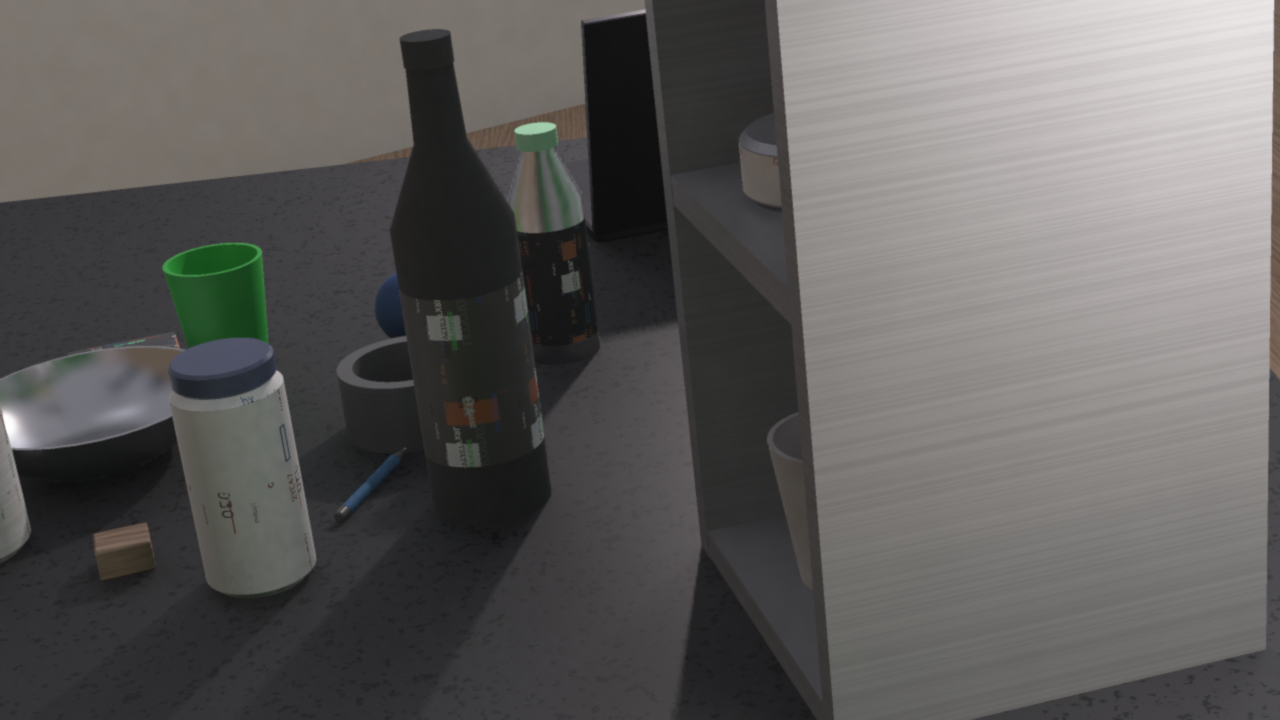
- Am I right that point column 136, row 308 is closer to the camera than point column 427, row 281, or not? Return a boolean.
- false
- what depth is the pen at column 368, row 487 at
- 1.32 metres
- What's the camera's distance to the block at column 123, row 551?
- 1.24 metres
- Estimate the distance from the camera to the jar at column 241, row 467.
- 1.17 metres
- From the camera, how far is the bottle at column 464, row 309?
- 1.21 metres
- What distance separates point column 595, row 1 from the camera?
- 4.60 metres
